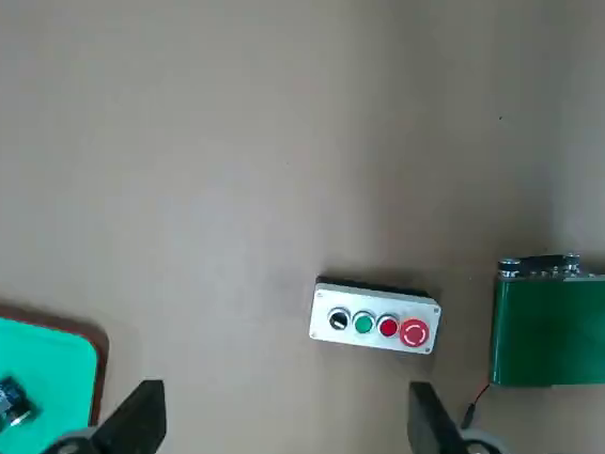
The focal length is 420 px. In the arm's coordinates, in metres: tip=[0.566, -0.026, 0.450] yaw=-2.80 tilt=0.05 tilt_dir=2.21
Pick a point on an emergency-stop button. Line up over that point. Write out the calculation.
Emergency-stop button: pixel (413, 330)
Going straight down, the gripper lands at: (306, 233)
Gap right in the image: about 0.139 m
Gap up in the image: about -0.117 m
Image right, in the arm's axes = (cos(yaw), sin(yaw)) = (cos(-2.80), sin(-2.80)) = (-0.942, -0.335)
Image up, in the arm's axes = (-sin(yaw), cos(yaw)) = (0.335, -0.942)
Move = gap right * image right + gap up * image up = 0.139 * (-0.942, -0.335) + (-0.117) * (0.335, -0.942) = (-0.170, 0.064) m
Target = tip + move = (0.566, -0.026) + (-0.170, 0.064) = (0.396, 0.038) m
Length of the move = sqrt((-0.170)^2 + 0.064^2) = 0.182 m
Lined up before the move (within 0.02 m)? 0.182 >= 0.02, so no
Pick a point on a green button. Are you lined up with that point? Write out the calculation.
Green button: pixel (363, 325)
Going straight down, the gripper lands at: (306, 233)
Gap right in the image: about 0.076 m
Gap up in the image: about -0.113 m
Image right, in the arm's axes = (cos(yaw), sin(yaw)) = (cos(-2.80), sin(-2.80)) = (-0.942, -0.335)
Image up, in the arm's axes = (-sin(yaw), cos(yaw)) = (0.335, -0.942)
Move = gap right * image right + gap up * image up = 0.076 * (-0.942, -0.335) + (-0.113) * (0.335, -0.942) = (-0.109, 0.081) m
Target = tip + move = (0.566, -0.026) + (-0.109, 0.081) = (0.457, 0.055) m
Length of the move = sqrt((-0.109)^2 + 0.081^2) = 0.136 m
Lined up (within 0.02 m)? 0.136 >= 0.02, so no
